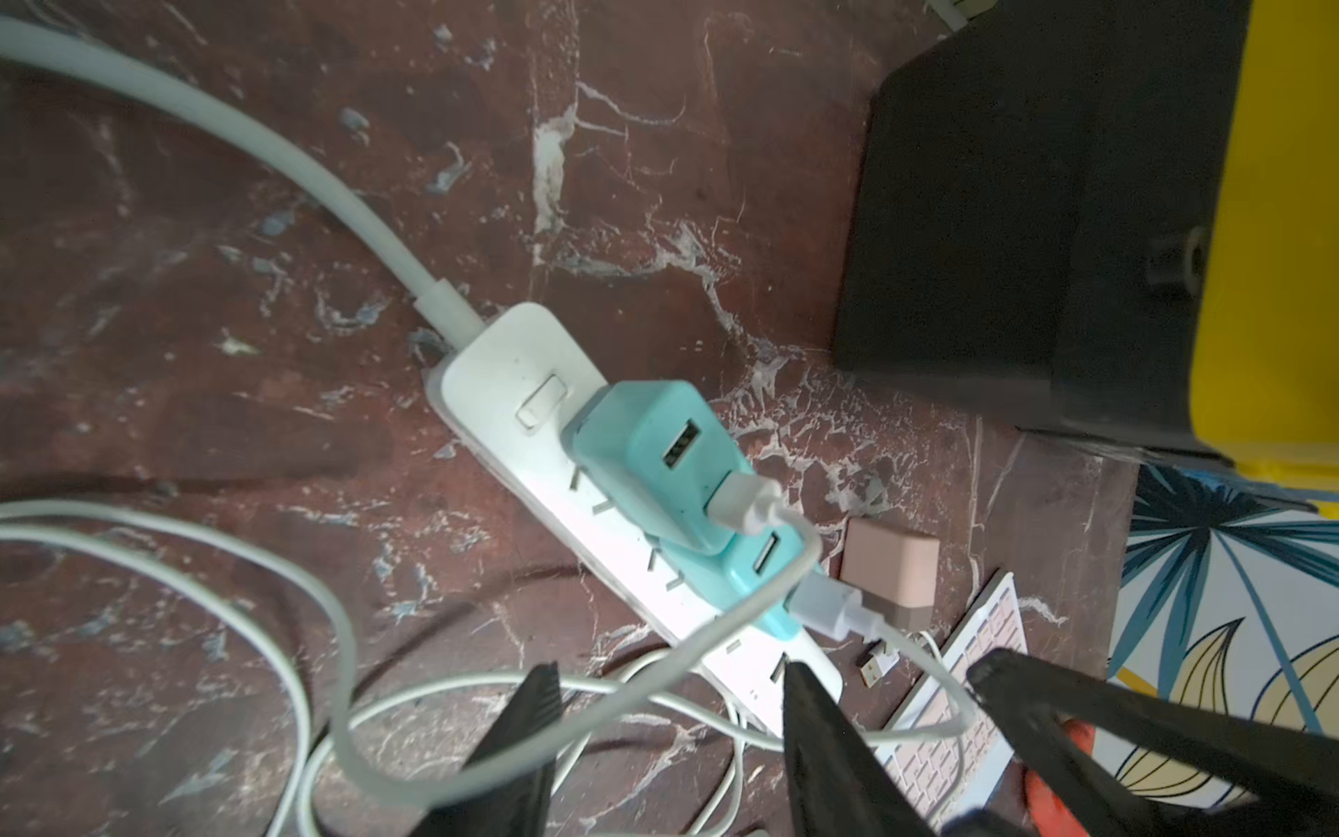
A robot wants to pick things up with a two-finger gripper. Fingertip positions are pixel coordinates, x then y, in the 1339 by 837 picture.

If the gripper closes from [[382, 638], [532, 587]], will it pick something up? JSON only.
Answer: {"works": false, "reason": "misses"}

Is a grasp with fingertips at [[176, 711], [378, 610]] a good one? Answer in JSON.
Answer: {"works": true}

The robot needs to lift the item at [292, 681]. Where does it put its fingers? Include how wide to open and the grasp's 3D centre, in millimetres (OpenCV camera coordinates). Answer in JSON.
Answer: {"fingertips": [[183, 694], [368, 628]], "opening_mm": 42, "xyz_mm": [-110, 65, 134]}

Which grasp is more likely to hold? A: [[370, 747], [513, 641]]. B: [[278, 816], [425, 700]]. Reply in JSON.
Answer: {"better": "B", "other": "finger_hits_object"}

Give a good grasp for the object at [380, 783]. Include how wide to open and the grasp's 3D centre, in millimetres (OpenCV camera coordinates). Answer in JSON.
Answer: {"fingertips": [[310, 802], [409, 726]], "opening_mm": 30, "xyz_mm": [-96, 102, 147]}

